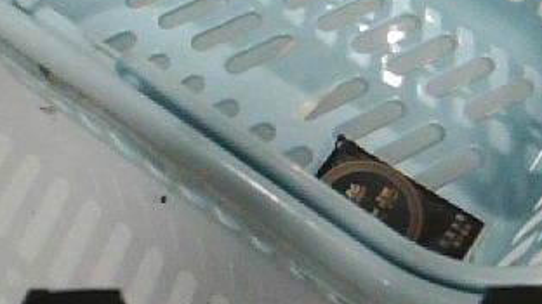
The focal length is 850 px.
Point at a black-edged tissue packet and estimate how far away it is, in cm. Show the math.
Location: (369, 183)
Edges: (328, 158), (472, 245)
Span in the image = √((472 - 328)² + (245 - 158)²) = 168 px
True span ≈ 7.1 cm
Distance from the camera = focal length × true span / span in the image = 850 × 7.1 / 168 = 35.9 cm
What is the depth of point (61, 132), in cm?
41.9
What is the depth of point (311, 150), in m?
0.407
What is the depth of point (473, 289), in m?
0.194
